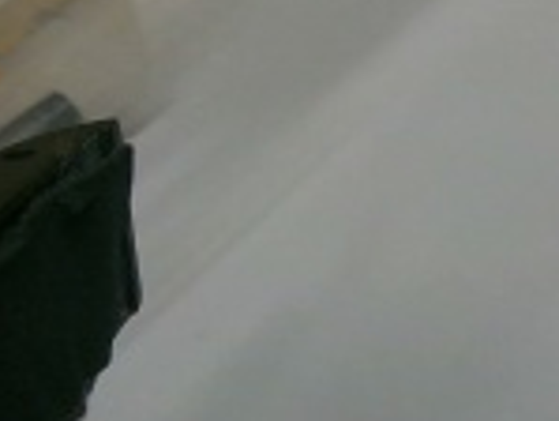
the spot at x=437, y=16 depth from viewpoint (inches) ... 12.6
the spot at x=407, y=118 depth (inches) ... 11.3
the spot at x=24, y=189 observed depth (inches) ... 3.1
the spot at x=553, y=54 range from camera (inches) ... 11.7
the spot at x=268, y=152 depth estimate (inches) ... 11.4
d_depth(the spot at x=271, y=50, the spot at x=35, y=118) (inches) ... 2.5
